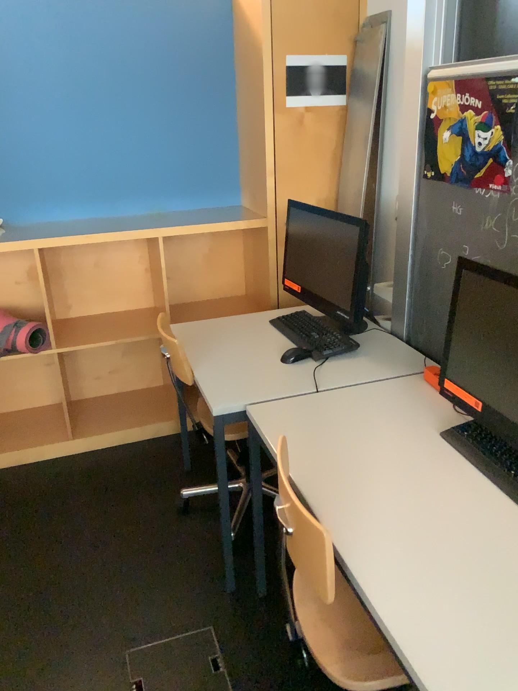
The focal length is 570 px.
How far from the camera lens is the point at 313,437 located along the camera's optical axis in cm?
155

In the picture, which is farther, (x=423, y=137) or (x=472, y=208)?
(x=423, y=137)

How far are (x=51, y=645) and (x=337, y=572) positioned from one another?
1.14 meters

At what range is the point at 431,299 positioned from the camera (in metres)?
1.98

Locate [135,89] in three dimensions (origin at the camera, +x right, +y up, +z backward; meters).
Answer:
(-0.60, 1.21, -2.79)

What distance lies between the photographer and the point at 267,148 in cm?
264

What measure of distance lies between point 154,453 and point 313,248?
130 cm

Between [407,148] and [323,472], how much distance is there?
1.57 metres

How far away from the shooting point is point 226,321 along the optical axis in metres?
2.48

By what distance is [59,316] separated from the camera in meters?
3.04

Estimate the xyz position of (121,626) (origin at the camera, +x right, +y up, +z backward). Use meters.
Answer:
(-0.45, -0.94, -1.88)

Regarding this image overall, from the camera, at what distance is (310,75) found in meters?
2.59

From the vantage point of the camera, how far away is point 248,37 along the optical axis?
255 centimetres

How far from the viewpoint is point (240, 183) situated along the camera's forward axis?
3.01m

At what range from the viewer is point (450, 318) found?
5.17 feet

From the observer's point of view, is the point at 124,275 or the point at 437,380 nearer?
the point at 437,380

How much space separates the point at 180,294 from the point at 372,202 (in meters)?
1.17

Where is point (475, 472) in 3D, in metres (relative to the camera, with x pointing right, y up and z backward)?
(0.52, -0.32, -1.37)

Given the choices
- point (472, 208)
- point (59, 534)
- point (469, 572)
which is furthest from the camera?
point (59, 534)

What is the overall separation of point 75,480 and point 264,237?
146 centimetres

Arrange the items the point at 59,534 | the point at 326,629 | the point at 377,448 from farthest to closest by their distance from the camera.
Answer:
the point at 59,534, the point at 377,448, the point at 326,629

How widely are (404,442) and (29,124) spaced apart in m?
2.28

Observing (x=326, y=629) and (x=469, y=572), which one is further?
(x=326, y=629)
